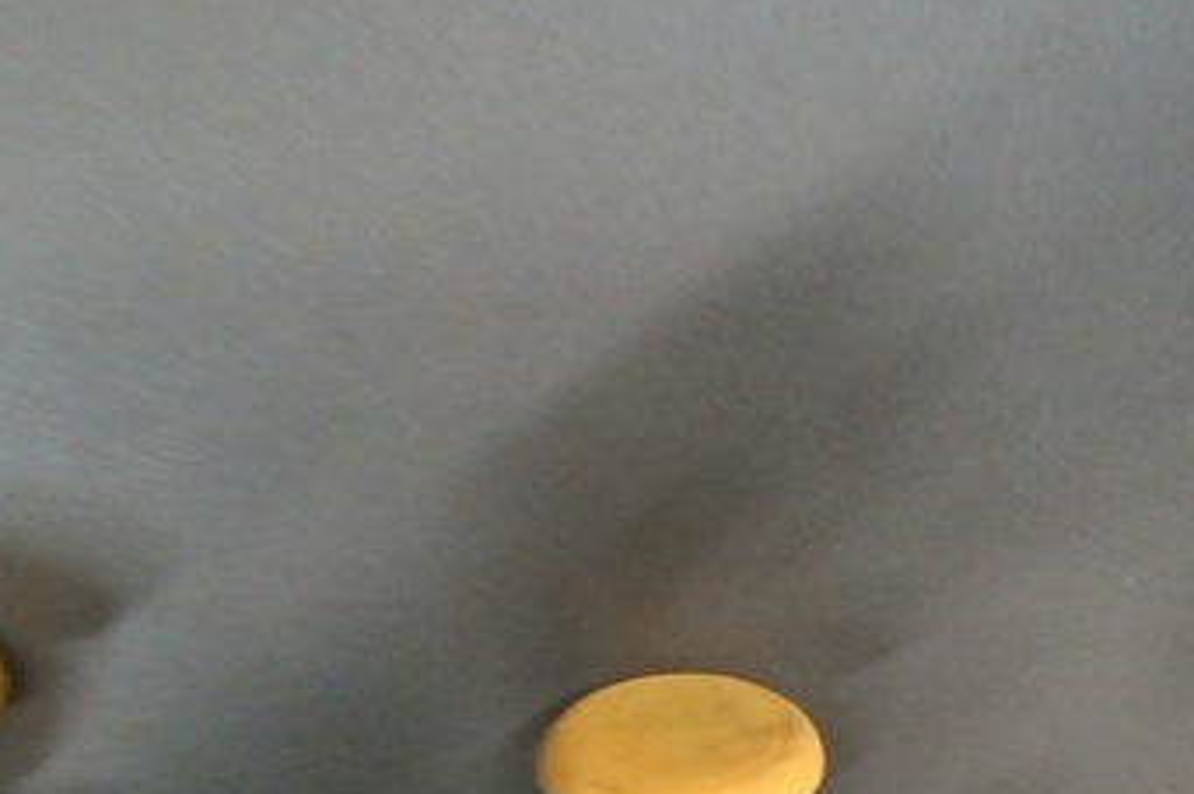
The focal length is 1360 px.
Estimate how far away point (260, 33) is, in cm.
17.4
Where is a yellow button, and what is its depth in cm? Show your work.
Location: (674, 764)
Edge pixels: (540, 766), (824, 766)
Size in pixels = 824 - 540 = 284 px
Real size ~ 3.8 cm
Depth = focal length * real size / size in pixels = 1360 * 3.8 / 284 = 18.2 cm
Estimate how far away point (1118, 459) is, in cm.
19.5
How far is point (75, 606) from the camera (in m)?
0.197
